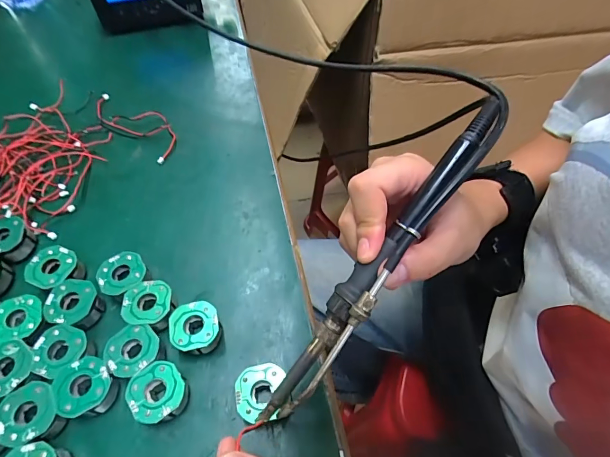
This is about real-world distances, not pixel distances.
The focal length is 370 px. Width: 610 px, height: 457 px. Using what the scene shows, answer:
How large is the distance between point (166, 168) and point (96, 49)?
238 mm

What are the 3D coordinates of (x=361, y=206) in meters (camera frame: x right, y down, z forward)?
(0.029, -0.011, 0.190)

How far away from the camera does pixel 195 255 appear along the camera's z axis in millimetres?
285

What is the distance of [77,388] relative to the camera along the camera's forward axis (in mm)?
218

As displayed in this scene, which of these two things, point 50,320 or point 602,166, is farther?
point 50,320

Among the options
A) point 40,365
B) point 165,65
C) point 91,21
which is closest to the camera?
point 40,365

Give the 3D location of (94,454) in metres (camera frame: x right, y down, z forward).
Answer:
(-0.121, 0.130, 0.213)

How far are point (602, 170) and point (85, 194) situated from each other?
36.5 cm

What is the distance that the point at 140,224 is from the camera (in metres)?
0.300

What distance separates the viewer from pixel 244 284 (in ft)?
0.888

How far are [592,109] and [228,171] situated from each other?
1.022 ft

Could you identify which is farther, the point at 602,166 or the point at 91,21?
the point at 91,21

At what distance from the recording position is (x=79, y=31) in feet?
1.551

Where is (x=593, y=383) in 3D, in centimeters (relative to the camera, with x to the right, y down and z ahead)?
(15.9, 8.6, 20.6)

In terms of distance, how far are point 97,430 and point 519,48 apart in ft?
1.924

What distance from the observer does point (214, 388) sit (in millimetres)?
232

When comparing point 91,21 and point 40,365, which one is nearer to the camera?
point 40,365

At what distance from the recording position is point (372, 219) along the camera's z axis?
0.190 meters

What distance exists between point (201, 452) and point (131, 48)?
1.400ft

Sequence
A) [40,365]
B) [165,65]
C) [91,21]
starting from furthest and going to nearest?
1. [91,21]
2. [165,65]
3. [40,365]

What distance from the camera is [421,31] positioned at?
42.1cm

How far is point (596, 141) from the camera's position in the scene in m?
0.215

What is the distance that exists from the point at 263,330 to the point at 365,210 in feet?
0.380
